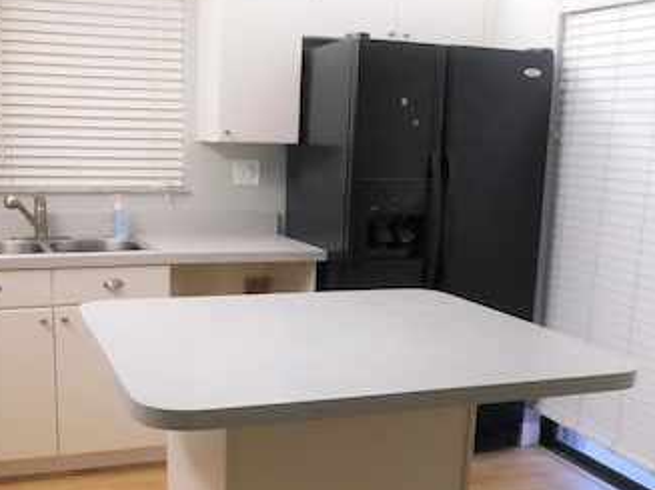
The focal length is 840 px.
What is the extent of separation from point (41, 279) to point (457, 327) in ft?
5.52

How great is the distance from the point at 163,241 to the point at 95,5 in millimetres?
1027

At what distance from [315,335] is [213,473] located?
0.39 meters

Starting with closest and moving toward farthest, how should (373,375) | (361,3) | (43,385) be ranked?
(373,375), (43,385), (361,3)

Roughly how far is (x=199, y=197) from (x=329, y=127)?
758 millimetres

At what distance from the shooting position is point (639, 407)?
3.24 m

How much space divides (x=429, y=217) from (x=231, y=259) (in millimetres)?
817

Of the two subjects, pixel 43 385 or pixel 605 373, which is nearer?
pixel 605 373

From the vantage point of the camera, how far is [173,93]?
377 centimetres

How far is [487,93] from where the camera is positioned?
138 inches

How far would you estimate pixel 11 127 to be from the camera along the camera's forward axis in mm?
3526

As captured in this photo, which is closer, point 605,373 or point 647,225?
point 605,373

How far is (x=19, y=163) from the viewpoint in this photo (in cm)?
355

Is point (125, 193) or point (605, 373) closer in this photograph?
point (605, 373)

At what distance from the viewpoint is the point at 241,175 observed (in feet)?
12.8

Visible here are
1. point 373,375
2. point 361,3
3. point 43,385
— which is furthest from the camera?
point 361,3

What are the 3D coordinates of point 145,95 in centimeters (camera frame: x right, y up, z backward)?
(-80, 65, -372)

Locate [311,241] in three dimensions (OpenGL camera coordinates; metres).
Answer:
(-0.07, 0.01, -3.61)

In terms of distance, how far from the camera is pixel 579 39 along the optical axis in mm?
3603

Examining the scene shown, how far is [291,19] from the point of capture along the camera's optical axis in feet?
11.7

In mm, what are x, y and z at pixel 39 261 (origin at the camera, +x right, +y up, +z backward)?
(-1052, -58, -3027)

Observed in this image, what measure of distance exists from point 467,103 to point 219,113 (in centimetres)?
100

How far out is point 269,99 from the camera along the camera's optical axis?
358cm
